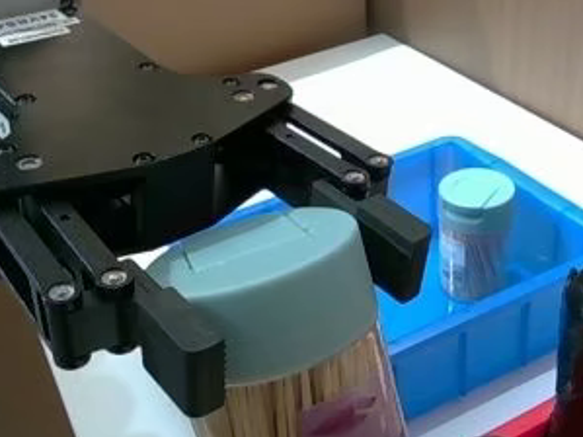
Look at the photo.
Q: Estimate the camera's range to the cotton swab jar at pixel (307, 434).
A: 15.7 centimeters
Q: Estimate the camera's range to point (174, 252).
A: 17.6 centimeters
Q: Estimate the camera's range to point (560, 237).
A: 50.1 centimeters
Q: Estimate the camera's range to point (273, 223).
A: 17.7 centimeters
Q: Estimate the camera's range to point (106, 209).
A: 17.9 centimeters
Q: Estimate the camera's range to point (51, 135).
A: 18.4 centimeters
